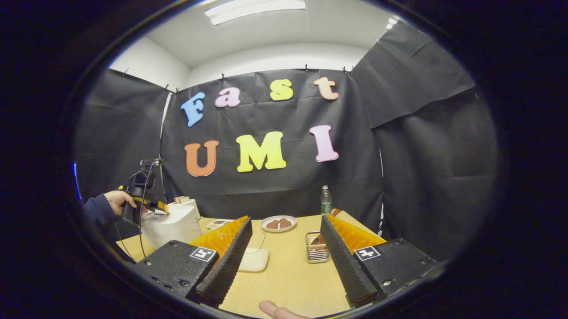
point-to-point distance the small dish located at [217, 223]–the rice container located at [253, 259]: 0.483 m
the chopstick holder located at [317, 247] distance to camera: 0.350 m
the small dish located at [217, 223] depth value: 0.744 m
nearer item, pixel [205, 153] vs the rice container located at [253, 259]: The rice container located at [253, 259]
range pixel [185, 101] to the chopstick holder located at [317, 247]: 1.551 m
